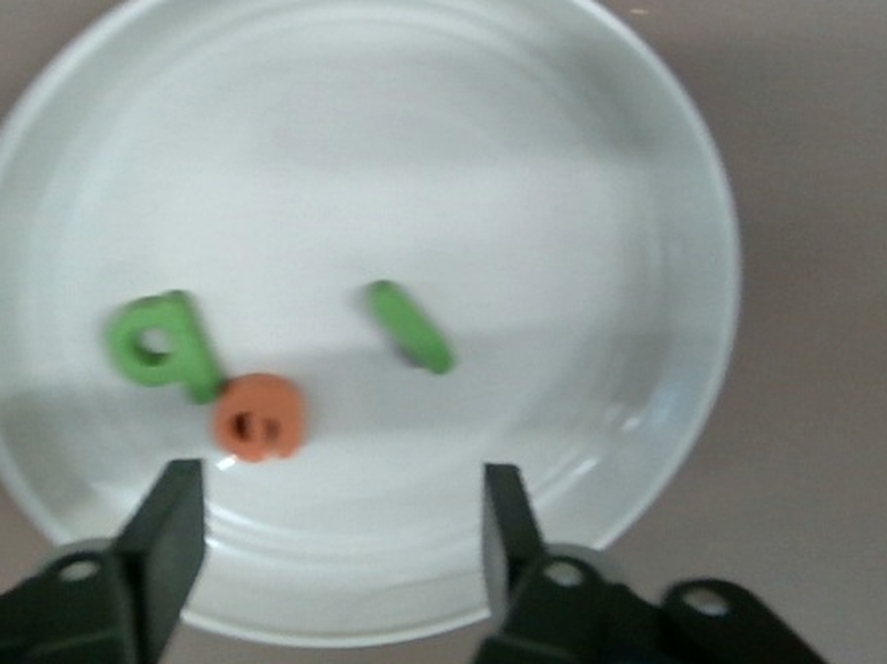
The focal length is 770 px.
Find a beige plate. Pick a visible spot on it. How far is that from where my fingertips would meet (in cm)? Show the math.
Where the fingertips would meet: pixel (347, 502), depth ≈ 16.4 cm
Beige plate: pixel (352, 103), depth ≈ 19.8 cm
Ahead = object depth − fingertip depth = 19.8 − 16.4 = 3.4 cm
Right of the fingertips ≈ -0.1 cm
Down from the fingertips ≈ -9.1 cm
Straight-line distance = √(ahead² + right² + down²) = √(3.4² + (-0.1)² + (-9.1)²) = 9.7 cm
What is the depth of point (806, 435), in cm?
25.4
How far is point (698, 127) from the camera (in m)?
0.189
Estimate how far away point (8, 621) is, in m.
0.109
